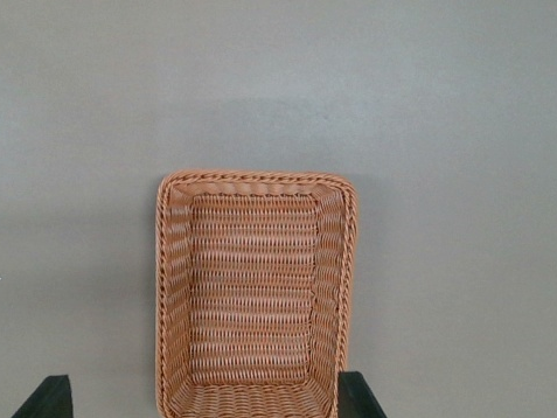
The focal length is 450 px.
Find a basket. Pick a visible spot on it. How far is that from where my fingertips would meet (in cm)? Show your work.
Where the fingertips would meet: pixel (205, 381), depth: about 16.4 cm
Basket: pixel (257, 244), depth: about 60.7 cm
Ahead = object depth - fingertip depth = 60.7 - 16.4 = 44.3 cm
Right of the fingertips: about 4.1 cm
Down from the fingertips: about -2.2 cm
Distance = sqrt(ahead^2 + right^2 + down^2) = sqrt(44.3^2 + 4.1^2 + (-2.2)^2) = 44.5 cm
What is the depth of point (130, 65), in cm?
58.1
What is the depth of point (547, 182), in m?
0.59
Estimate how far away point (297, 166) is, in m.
0.60
